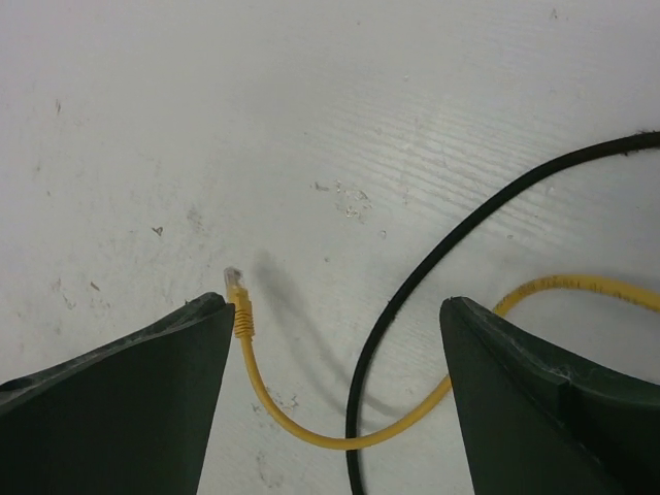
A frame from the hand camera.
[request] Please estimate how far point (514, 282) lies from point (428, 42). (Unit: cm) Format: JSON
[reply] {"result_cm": 12.7}
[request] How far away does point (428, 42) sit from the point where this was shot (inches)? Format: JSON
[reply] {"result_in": 8.8}
